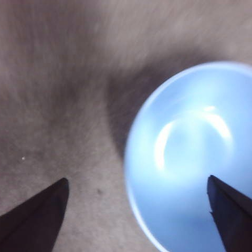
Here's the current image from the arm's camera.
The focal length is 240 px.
How far is the bowl at (x=219, y=158) from the point at (x=166, y=184) (cm)? Just the number. Answer: 5.2
From the camera, how far is the bowl at (x=219, y=158) (cm)? Just the number. Answer: 20.6
From where this photo was taken, how far away is the point at (x=172, y=187) (cm)? Just the number. Answer: 20.0
Tell me the distance between the camera and the point at (x=237, y=218). (in cm) Just the number. Answer: 8.8
Is the point at (x=156, y=244) more in the foreground than the point at (x=87, y=18)? Answer: yes
